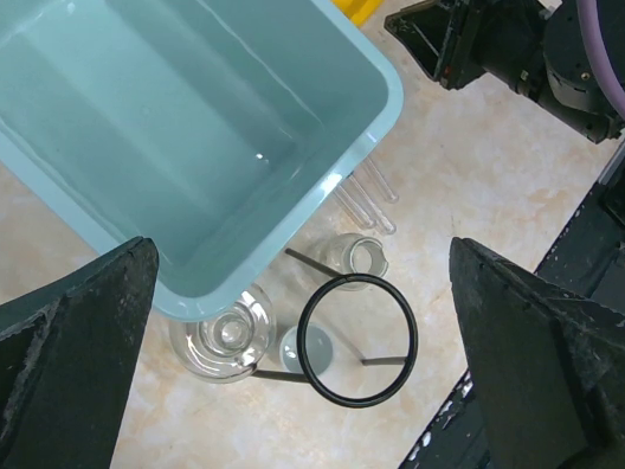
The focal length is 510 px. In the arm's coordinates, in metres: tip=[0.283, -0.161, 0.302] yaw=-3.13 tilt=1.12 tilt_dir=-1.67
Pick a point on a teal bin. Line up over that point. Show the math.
Teal bin: at (109, 27)
Spot straight below the gripper: (240, 279)
Offset right in the image ~ -0.104 m
Offset up in the image ~ 0.217 m
Image right, in the arm's axes = (cos(yaw), sin(yaw)) = (cos(-3.13), sin(-3.13)) = (-1.000, -0.012)
Image up, in the arm's axes = (-sin(yaw), cos(yaw)) = (0.012, -1.000)
Move = offset right * image right + offset up * image up = -0.104 * (-1.000, -0.012) + 0.217 * (0.012, -1.000) = (0.107, -0.216) m
New position = tip + move = (0.283, -0.161) + (0.107, -0.216) = (0.390, -0.377) m
Length of the move = sqrt(0.107**2 + (-0.216)**2) = 0.241 m
Already lined up (within 0.02 m)? 0.241 >= 0.02, so no
